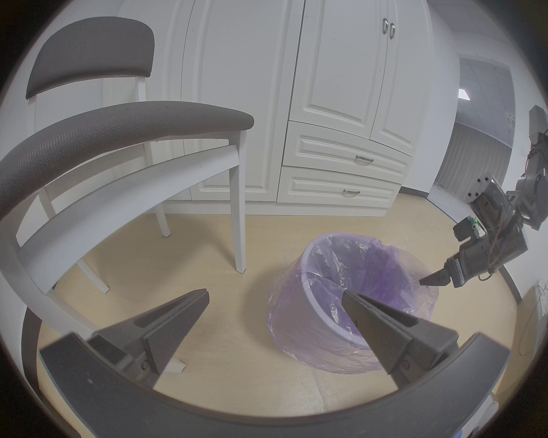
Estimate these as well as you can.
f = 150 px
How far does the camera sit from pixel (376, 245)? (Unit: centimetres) approximately 28.6 cm
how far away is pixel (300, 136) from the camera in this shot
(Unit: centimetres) approximately 53.3 cm
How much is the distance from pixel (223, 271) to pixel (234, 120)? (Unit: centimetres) approximately 43.3 cm
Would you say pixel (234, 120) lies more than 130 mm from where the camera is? yes
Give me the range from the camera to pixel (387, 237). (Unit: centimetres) approximately 71.4 cm
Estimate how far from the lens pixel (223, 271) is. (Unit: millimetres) approximately 460 mm
